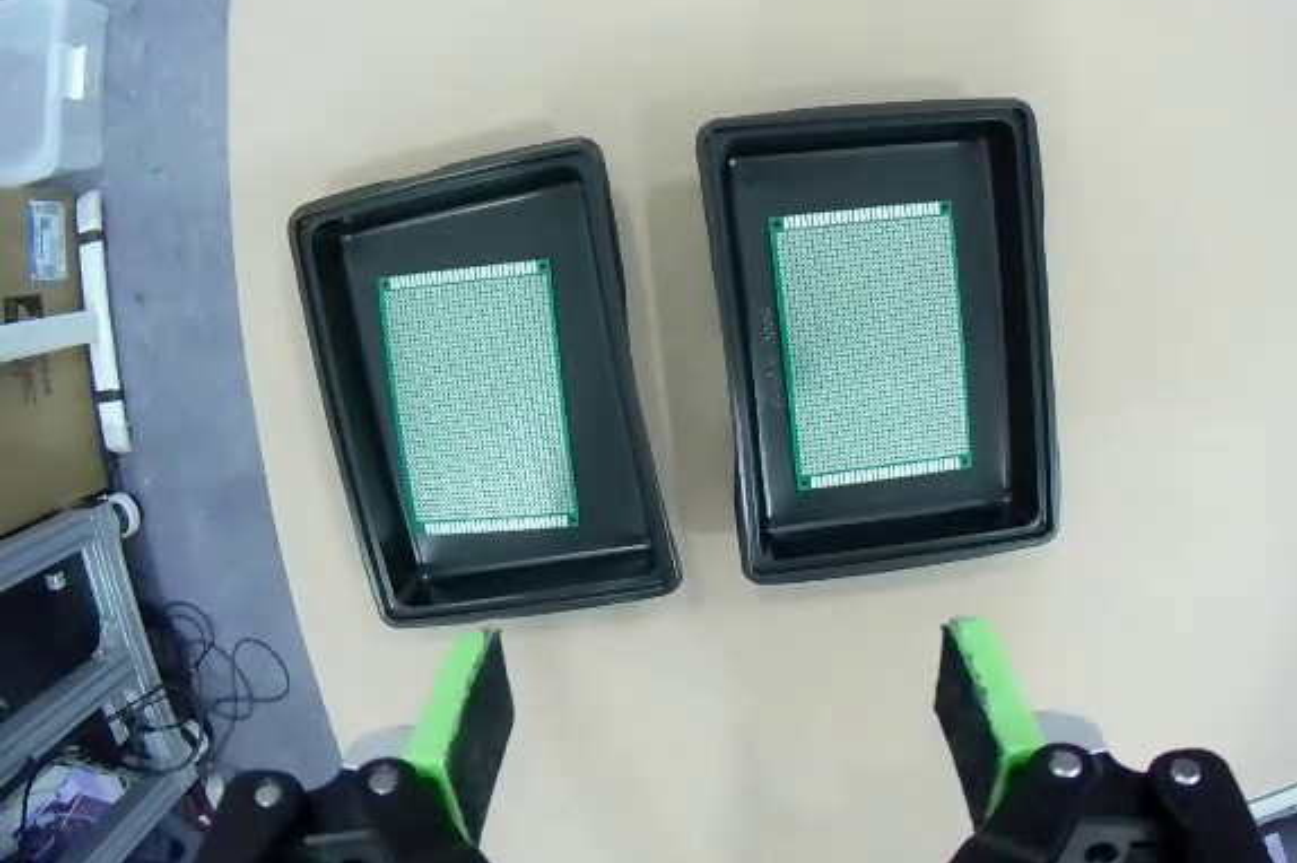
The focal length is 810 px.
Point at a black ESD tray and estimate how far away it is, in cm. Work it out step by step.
Position in the image: (965, 154)
Endpoints: (862, 106), (911, 566)
Apparent size = √((911 - 862)² + (566 - 106)²) = 463 px
Physical size ≈ 19.4 cm
Depth = focal length · physical size / apparent size = 810 · 19.4 / 463 = 33.9 cm
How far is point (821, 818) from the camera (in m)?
0.392
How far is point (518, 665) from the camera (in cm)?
37.5
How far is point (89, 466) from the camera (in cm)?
121.8
